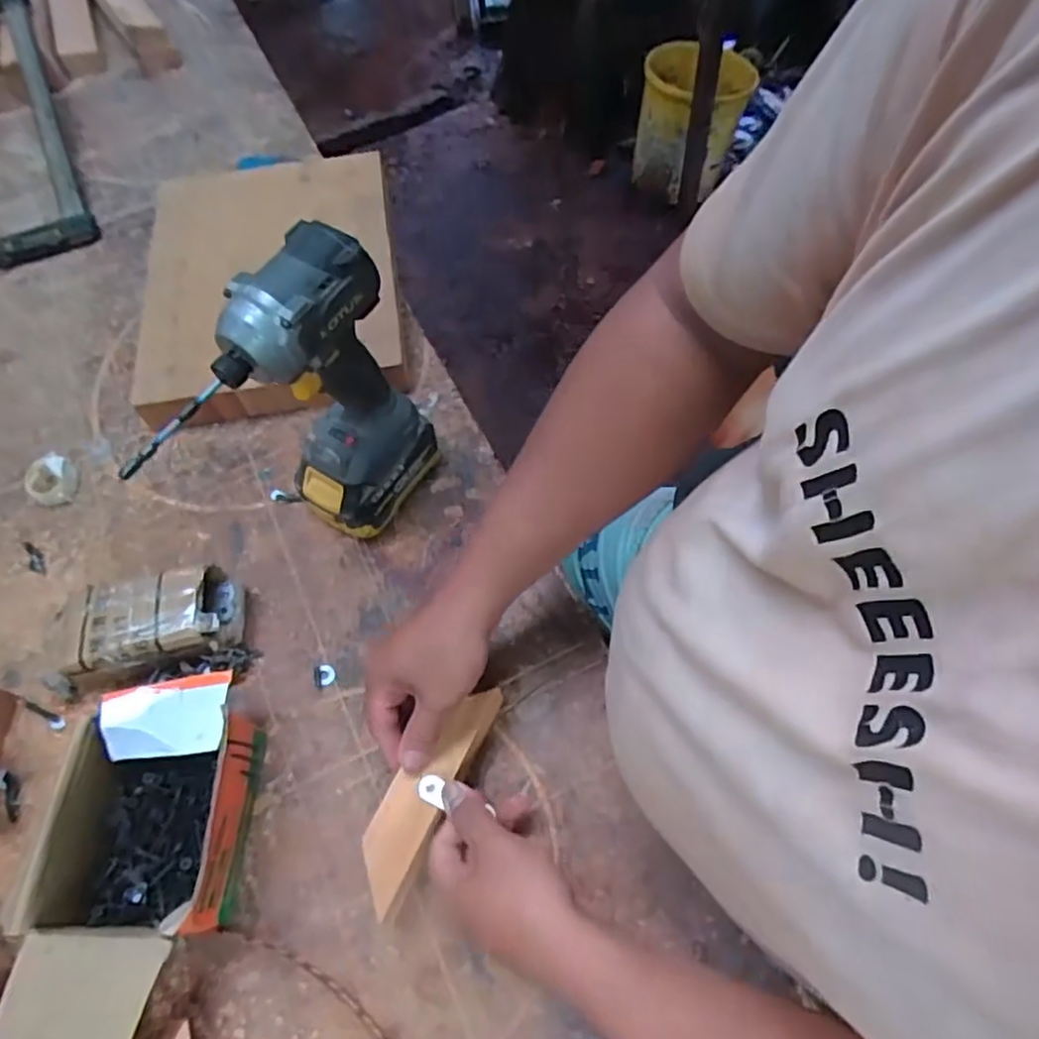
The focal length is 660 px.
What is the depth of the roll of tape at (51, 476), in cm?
61.7
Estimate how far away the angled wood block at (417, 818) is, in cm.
44.2
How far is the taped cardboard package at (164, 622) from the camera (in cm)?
53.0
